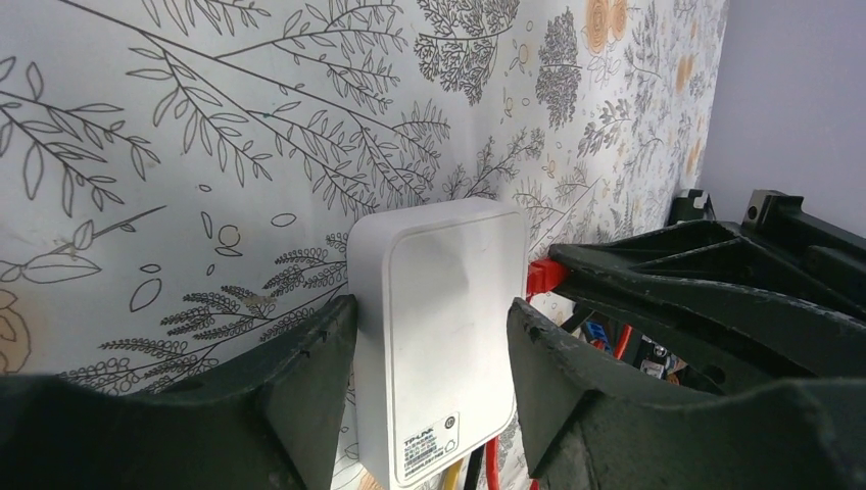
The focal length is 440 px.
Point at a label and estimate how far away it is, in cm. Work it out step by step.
Location: (434, 441)
Opposite edges: (403, 461), (458, 428)
Size in the image = sqrt((458 - 403)**2 + (461 - 428)**2) = 64 px
Physical size ~ 2.5 cm
Distance from the camera = focal length * physical size / size in the image = 440 * 2.5 / 64 = 17.2 cm
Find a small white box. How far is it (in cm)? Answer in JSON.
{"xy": [437, 254], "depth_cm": 14.4}
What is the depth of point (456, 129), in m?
0.182
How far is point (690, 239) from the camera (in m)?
0.206
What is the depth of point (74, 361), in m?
0.094
